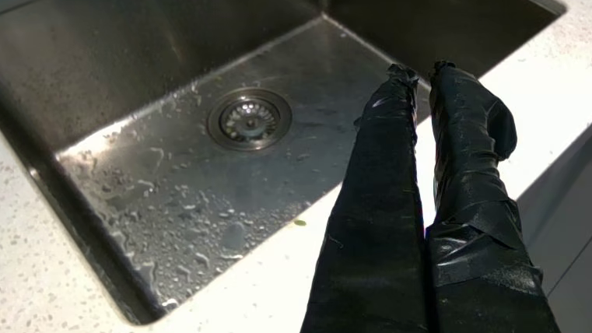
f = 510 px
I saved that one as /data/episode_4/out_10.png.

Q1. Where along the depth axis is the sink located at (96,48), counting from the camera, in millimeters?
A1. 622 mm.

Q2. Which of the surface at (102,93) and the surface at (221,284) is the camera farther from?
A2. I think the surface at (102,93).

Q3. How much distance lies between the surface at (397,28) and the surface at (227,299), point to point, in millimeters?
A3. I'd say 520 mm.

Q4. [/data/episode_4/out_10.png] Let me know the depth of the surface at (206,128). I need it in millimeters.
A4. Looks like 695 mm.

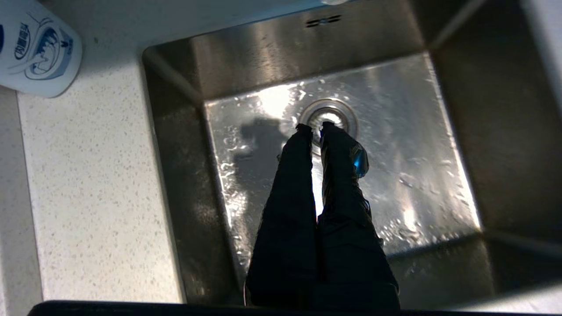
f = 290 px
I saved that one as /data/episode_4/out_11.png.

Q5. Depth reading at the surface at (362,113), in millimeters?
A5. About 556 mm.

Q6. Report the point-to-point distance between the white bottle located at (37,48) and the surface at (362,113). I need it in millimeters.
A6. Somewhere around 485 mm.

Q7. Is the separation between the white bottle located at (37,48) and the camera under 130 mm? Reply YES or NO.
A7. NO.

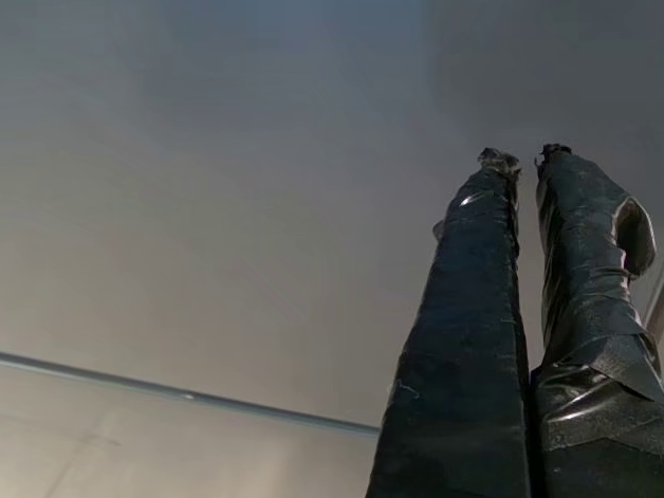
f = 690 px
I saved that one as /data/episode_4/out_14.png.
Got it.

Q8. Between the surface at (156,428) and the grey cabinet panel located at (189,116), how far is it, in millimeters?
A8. Around 303 mm.

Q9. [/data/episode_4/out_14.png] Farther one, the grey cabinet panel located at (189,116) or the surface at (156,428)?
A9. Looks like the surface at (156,428).

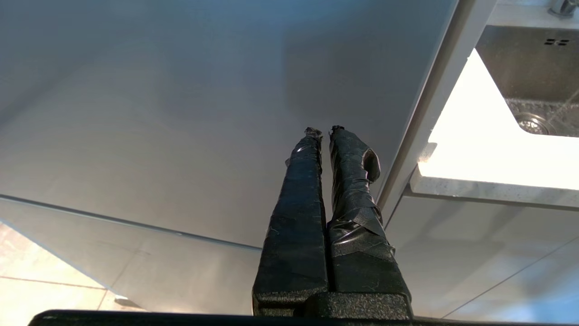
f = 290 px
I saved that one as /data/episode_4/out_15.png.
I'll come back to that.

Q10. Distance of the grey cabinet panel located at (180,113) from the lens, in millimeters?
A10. I'd estimate 211 mm.

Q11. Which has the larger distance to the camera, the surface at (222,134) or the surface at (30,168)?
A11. The surface at (30,168) is farther.

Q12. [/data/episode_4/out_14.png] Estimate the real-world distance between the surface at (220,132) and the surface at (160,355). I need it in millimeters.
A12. Somewhere around 184 mm.

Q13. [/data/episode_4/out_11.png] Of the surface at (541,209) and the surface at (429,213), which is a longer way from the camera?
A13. I think the surface at (429,213).

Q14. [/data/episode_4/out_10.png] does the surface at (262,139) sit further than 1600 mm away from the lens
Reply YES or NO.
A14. NO.

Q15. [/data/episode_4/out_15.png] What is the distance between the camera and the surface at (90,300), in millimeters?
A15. The surface at (90,300) sits about 1017 mm away.

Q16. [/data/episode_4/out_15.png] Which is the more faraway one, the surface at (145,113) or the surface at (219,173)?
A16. The surface at (219,173) is further away.

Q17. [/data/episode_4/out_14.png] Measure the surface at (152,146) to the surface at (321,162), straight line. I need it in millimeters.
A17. Around 56 mm.

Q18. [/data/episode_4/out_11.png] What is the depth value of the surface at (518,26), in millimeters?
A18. 376 mm.

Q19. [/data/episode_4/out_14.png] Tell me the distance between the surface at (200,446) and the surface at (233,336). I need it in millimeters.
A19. Close to 181 mm.

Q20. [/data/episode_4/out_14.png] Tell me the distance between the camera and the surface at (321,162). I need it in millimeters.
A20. Roughly 227 mm.

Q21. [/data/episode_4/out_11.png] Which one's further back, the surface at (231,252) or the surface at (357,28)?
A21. Farther: the surface at (231,252)

